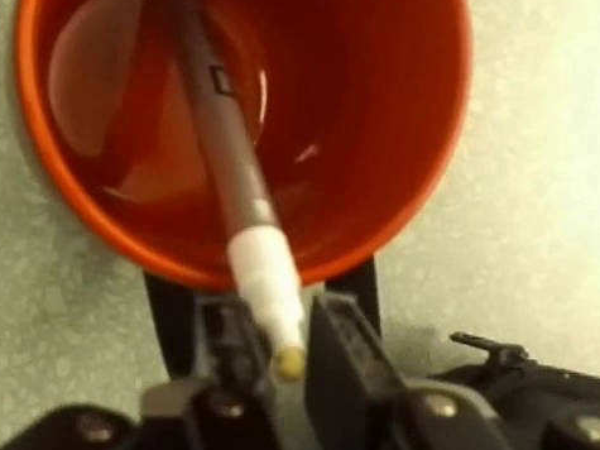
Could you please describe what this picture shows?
A wrist or gripper camera looks down at a round orange-red container with a white-tipped, pen-like object leaning over its rim, between the dark jaws of a gripper on a pale speckled surface.
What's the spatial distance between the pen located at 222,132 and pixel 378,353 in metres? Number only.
0.061
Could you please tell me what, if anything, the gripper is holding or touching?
Possibly the white end of a pen-like object
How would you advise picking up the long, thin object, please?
Grip its sides gently and lift slowly
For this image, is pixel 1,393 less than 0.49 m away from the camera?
Yes.
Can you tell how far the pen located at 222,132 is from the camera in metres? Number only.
0.189
